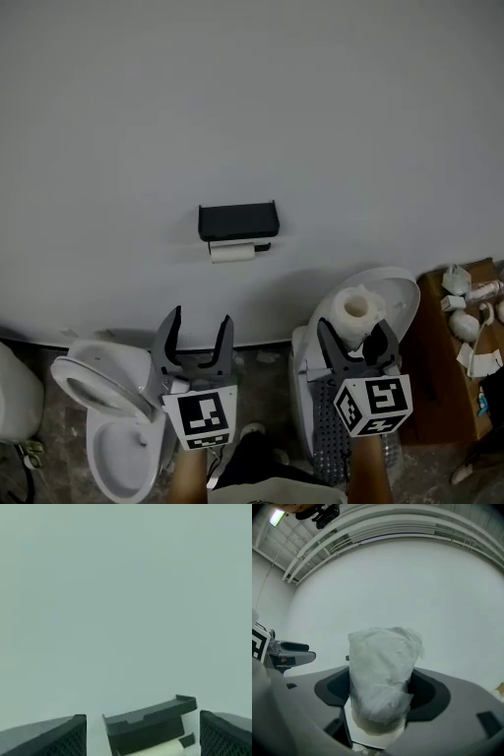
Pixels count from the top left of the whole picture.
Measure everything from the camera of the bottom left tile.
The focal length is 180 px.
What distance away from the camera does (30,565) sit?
1.339ft

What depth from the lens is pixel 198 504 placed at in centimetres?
63.6

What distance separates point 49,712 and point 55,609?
22.0cm

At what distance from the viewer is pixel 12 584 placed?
38.5 cm

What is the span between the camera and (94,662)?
0.374 m

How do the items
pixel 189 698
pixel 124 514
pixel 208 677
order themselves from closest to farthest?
1. pixel 189 698
2. pixel 208 677
3. pixel 124 514

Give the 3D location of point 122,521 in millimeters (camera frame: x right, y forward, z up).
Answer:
(-13, 512, 343)

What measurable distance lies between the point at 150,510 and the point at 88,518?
226 millimetres

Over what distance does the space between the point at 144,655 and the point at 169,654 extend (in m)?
0.062

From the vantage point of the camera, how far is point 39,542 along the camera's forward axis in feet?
1.423

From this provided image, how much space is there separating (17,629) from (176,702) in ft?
1.193

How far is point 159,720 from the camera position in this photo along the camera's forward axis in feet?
0.932

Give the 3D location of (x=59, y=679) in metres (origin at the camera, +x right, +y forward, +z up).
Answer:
(-0.135, 0.351, -0.101)

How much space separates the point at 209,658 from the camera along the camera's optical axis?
0.432 metres

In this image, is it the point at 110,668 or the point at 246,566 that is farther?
the point at 246,566

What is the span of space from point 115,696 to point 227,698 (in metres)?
0.292

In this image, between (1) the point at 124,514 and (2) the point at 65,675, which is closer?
(2) the point at 65,675

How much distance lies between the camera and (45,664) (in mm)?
353

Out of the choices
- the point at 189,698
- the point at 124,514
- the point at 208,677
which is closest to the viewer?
the point at 189,698

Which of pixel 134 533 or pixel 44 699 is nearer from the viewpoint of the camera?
pixel 44 699

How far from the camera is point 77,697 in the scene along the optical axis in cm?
34.8

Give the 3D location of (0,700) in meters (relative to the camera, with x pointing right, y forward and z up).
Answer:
(-0.255, 0.314, -0.144)

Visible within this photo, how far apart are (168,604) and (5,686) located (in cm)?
41.8
